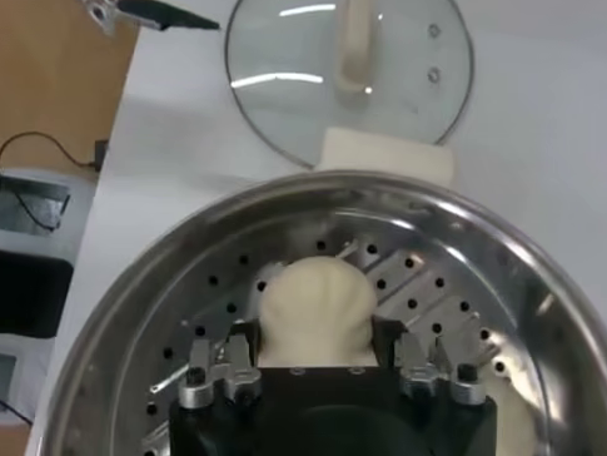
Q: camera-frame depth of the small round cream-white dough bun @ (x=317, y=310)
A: 216mm
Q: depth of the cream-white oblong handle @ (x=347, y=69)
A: 418mm
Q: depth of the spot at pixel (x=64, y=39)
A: 1244mm
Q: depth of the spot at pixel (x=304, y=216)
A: 277mm
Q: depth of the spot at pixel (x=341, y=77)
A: 427mm
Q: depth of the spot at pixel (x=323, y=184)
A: 228mm
